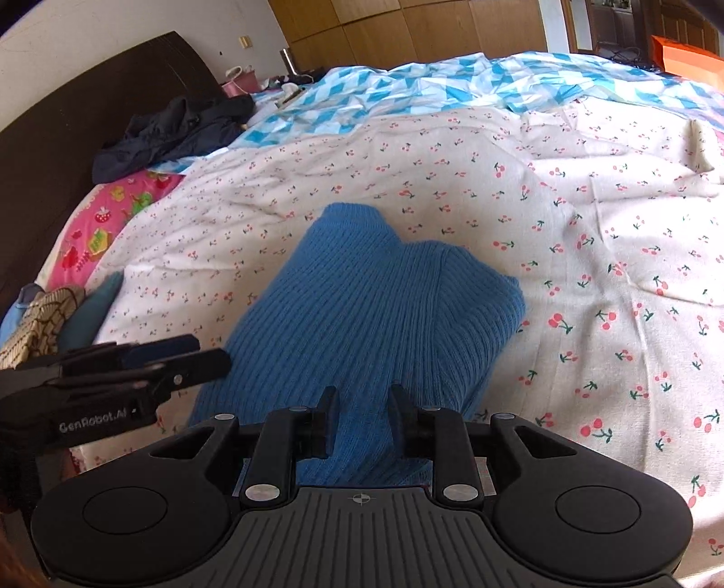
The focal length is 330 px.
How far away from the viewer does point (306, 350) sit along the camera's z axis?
0.566ft

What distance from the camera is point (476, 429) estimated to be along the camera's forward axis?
0.087 meters

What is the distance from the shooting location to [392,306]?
20.7 centimetres

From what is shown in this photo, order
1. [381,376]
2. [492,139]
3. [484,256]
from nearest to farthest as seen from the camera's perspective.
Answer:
[381,376]
[484,256]
[492,139]

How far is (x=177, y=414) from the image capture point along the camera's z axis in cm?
25.7

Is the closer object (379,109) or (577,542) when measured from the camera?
(577,542)

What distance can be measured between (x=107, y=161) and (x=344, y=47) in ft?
5.949

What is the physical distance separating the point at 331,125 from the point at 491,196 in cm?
44.5

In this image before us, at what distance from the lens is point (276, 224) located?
40.1 centimetres

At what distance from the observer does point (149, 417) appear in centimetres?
11.7

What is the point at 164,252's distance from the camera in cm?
47.4

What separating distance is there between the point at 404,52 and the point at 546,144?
6.365 feet

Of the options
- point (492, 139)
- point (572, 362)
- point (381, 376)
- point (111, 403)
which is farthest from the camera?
point (492, 139)

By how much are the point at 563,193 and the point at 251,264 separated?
34.9 centimetres

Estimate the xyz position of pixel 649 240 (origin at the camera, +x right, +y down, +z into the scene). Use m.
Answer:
(0.240, -0.060, 0.202)

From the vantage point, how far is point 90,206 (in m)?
0.623

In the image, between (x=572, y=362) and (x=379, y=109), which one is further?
(x=379, y=109)

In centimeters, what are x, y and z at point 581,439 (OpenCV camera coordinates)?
(11.8, 6.9, 14.5)

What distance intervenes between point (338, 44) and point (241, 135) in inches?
63.29

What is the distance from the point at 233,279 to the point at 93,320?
305 millimetres

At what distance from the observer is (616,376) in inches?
6.13

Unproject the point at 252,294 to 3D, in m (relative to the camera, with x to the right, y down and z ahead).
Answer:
(-0.111, -0.018, 0.328)

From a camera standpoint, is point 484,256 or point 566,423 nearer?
point 566,423
